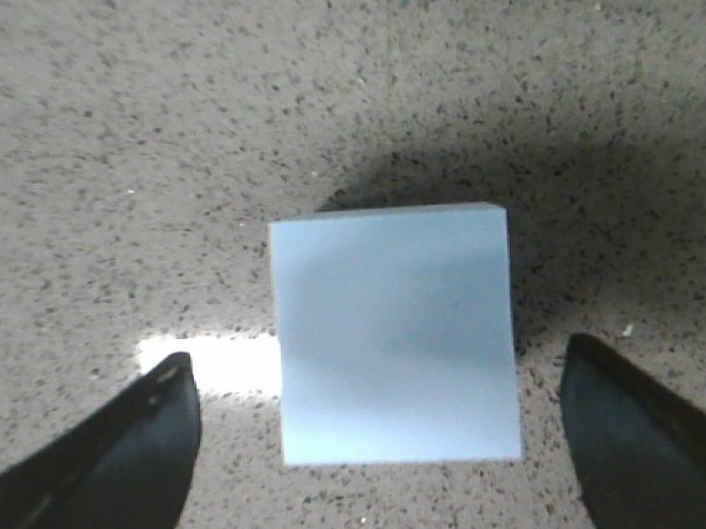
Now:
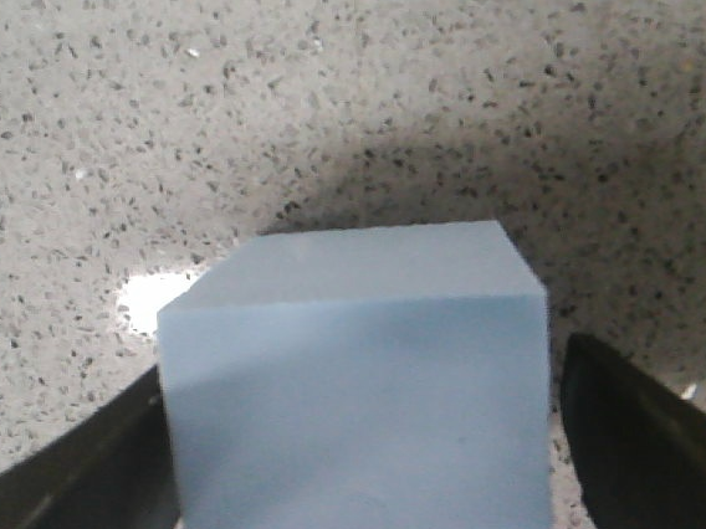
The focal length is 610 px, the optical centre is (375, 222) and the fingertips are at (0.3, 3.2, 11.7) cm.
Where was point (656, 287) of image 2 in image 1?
[599, 251]
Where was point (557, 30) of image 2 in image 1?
[523, 73]
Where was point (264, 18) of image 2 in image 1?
[326, 64]
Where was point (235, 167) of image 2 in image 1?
[301, 164]
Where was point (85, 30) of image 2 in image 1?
[204, 71]
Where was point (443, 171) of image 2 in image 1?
[446, 168]
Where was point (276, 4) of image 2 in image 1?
[334, 56]
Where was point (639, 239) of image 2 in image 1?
[585, 215]
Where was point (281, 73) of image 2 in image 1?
[336, 101]
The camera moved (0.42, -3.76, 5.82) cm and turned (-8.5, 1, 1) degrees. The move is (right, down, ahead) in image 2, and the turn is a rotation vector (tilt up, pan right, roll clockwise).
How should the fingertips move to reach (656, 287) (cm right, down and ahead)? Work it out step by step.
Match in image 1: (599, 251)
Lens distortion: small
Without the rotation = (599, 251) rotated by (8.5, -1, -1) degrees = (588, 157)
Disparity in y = 157 - 287 = -130 px
Pixels from centre = 157 - 222 = -65 px
Depth = (focal length · move down - pixels from centre · move ahead) / disparity = (610 · (-3.76) - (-65) · 5.82) / (-130) = (-2293.6 - (-378.3)) / (-130) = -1915.3 / (-130) = 14.7 cm
Right of the camera = (x - centre x) · depth / focal length = (656 - 375) · 14.7 / 610 = 6.8 cm
Down from the camera = (y - centre y) · depth / focal length = (287 - 222) · 14.7 / 610 = 1.6 cm
From the fingertips = (right, down, depth) - fingertips = (6.8, 1.6, 14.7) - (0.3, 3.2, 11.7) = (6.5, -1.6, 3.0) cm
Between the fingers? no
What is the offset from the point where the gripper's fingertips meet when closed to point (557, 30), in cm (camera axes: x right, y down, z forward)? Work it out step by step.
Match in image 1: (523, 73)
Lens distortion: small
Without the rotation = (523, 73) rotated by (8.5, -1, -1) degrees = (515, -29)
Disparity in y = -29 - 30 = -59 px
Pixels from centre = -29 - 222 = -251 px
Depth = (focal length · move down - pixels from centre · move ahead) / disparity = (610 · (-3.76) - (-251) · 5.82) / (-59) = (-2293.6 - (-1460.82)) / (-59) = -832.78 / (-59) = 14.1 cm
Right of the camera = (x - centre x) · depth / focal length = (557 - 375) · 14.1 / 610 = 4.2 cm
Down from the camera = (y - centre y) · depth / focal length = (30 - 222) · 14.1 / 610 = -4.4 cm
From the fingertips = (right, down, depth) - fingertips = (4.2, -4.4, 14.1) - (0.3, 3.2, 11.7) = (3.9, -7.6, 2.4) cm
Between the fingers? no
